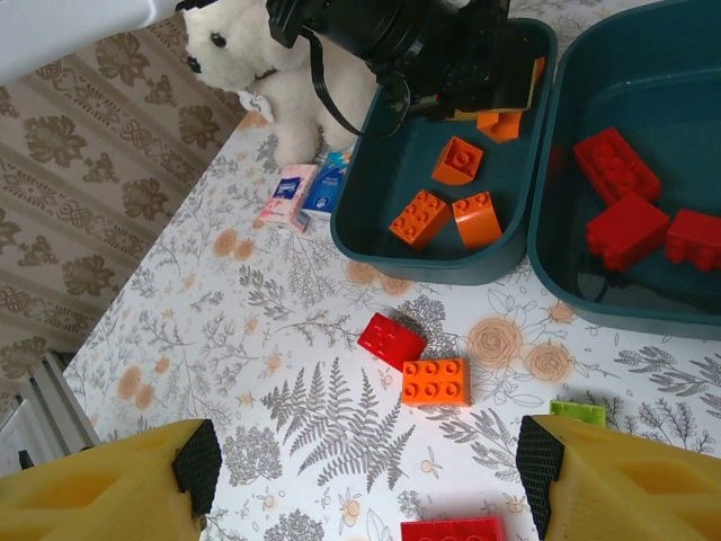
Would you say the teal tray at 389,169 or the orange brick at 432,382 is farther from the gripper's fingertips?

The teal tray.

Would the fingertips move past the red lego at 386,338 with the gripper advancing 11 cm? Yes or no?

No.

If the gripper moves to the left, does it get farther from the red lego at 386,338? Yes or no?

Yes.

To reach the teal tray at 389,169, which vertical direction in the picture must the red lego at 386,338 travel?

Up.

